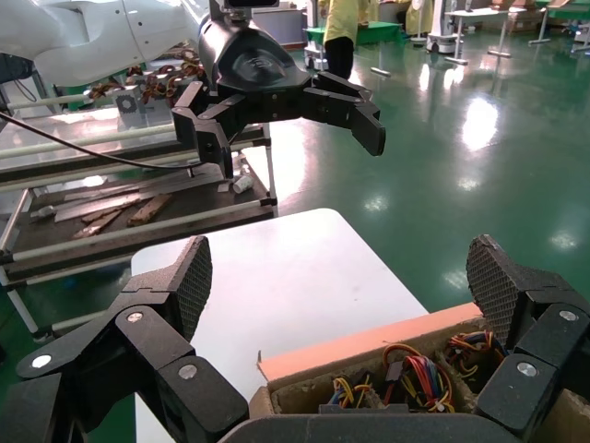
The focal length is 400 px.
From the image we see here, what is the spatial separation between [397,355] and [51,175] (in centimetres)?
135.9

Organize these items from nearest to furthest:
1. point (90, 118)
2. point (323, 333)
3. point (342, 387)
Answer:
1. point (342, 387)
2. point (323, 333)
3. point (90, 118)

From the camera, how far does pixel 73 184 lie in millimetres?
2155

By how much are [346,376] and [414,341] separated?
0.084m

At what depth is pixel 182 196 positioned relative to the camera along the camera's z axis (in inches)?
76.07

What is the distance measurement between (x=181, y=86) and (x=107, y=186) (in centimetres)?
71.8

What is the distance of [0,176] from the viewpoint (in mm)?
1346

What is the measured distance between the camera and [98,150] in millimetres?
1427

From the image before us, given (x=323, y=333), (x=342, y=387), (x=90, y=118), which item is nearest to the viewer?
(x=342, y=387)

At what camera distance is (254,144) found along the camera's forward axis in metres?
1.555

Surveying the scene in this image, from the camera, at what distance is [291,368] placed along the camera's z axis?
16.67 inches

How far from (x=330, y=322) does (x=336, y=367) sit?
42.4 cm

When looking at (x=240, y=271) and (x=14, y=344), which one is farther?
(x=14, y=344)

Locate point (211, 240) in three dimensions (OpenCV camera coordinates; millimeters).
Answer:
(-223, 51, 1095)

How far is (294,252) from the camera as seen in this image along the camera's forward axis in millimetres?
1032

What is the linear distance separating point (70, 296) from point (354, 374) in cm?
200.6

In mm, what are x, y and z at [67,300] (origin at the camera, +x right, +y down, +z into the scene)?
(-1109, 386, 2001)

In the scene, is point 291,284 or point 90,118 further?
point 90,118

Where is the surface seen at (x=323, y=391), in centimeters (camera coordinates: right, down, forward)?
(2.9, 17.4, 40.7)

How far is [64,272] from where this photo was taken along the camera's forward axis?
5.161 ft

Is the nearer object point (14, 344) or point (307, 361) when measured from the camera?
point (307, 361)

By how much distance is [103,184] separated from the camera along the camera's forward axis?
6.917 ft

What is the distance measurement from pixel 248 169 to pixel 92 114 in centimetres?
73.3
